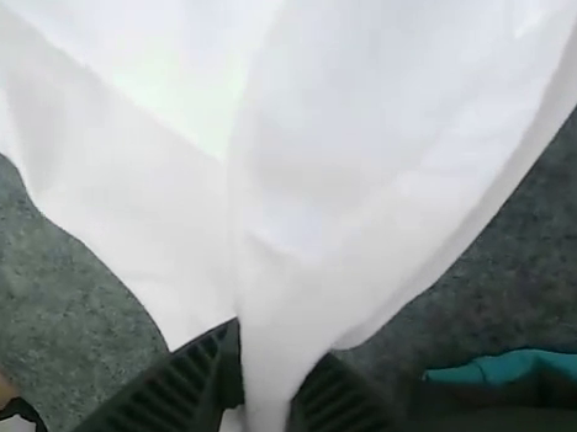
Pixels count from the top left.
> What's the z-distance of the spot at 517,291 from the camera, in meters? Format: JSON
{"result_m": 0.20}
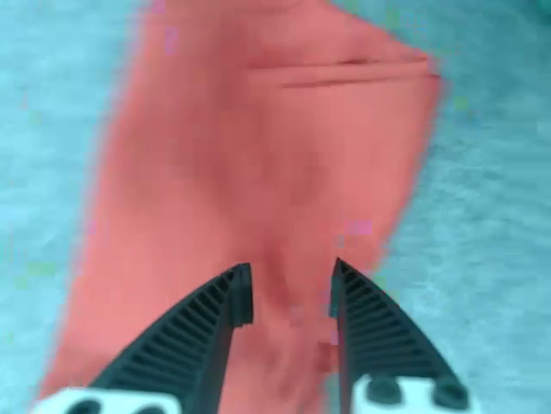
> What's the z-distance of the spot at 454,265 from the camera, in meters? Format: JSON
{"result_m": 0.17}
